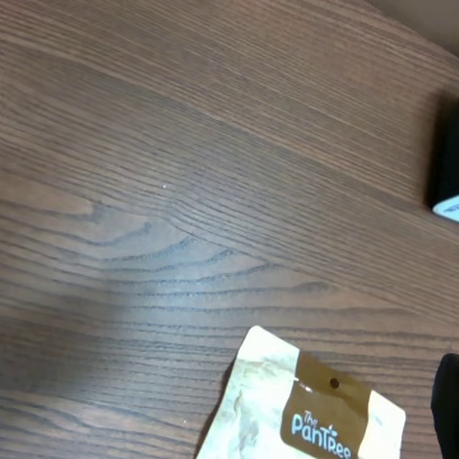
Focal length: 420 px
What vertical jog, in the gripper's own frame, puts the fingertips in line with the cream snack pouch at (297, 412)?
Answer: down: 0.167 m
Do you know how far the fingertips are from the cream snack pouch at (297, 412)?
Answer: 0.221 m
